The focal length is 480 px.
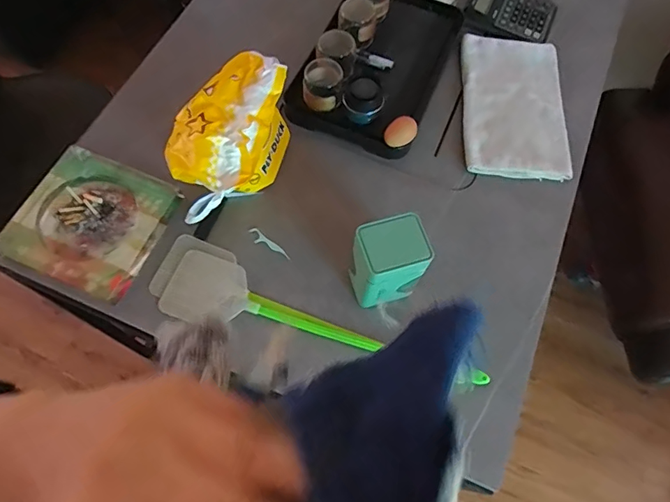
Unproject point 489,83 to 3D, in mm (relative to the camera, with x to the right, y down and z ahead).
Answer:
(294, -320, 908)

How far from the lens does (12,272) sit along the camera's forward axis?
753 millimetres

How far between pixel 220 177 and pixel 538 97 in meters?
0.61

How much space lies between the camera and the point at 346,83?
0.81m

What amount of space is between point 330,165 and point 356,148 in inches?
2.37

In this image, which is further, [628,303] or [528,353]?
[628,303]

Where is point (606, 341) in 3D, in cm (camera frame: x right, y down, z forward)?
(87.4, 29.4, 153.7)

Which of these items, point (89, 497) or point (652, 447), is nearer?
point (89, 497)

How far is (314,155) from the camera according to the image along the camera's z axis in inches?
32.57

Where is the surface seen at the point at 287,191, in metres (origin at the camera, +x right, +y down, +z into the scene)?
(-0.080, -0.099, 0.795)

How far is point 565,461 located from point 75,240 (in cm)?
148.1

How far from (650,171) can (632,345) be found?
0.51m

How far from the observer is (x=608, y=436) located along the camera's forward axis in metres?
1.48

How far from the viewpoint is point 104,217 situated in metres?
0.75

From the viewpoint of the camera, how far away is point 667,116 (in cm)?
129.7

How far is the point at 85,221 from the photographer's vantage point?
0.74 meters

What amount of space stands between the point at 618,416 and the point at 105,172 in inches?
62.39

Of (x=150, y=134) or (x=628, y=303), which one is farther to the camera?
(x=628, y=303)

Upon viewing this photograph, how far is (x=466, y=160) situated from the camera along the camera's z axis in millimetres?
822

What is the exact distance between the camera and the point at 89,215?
2.467 ft

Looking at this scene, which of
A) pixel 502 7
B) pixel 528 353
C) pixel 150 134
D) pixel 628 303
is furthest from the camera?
pixel 628 303

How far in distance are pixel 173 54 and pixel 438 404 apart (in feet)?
2.99

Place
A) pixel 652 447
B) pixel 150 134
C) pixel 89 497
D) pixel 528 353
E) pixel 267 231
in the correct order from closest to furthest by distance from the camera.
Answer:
pixel 89 497, pixel 528 353, pixel 267 231, pixel 150 134, pixel 652 447
